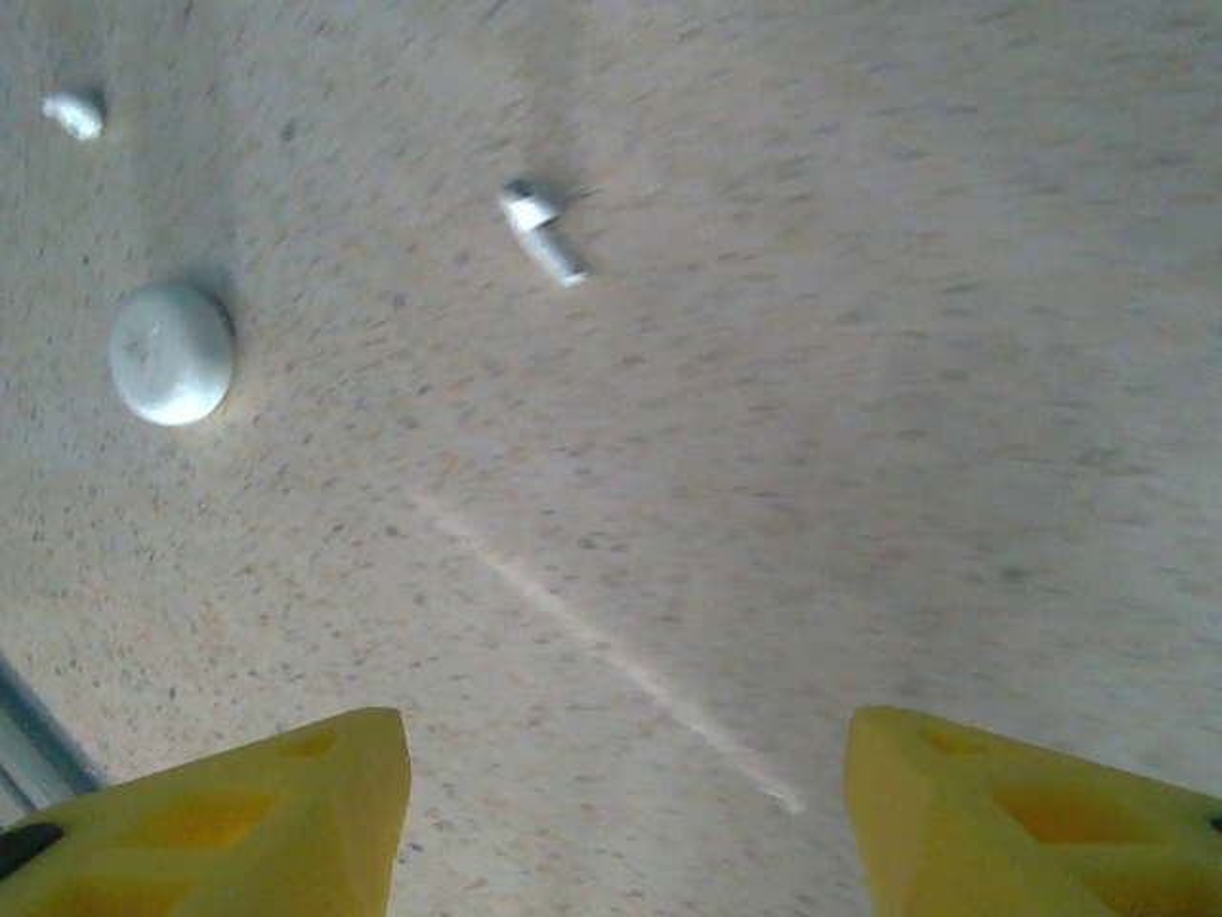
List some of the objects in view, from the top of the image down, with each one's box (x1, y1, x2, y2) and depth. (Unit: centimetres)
small silver metal part: [42, 92, 105, 141], 27.5 cm
small silver metal part: [498, 178, 588, 287], 20.0 cm
silver round knob: [109, 283, 235, 426], 25.1 cm

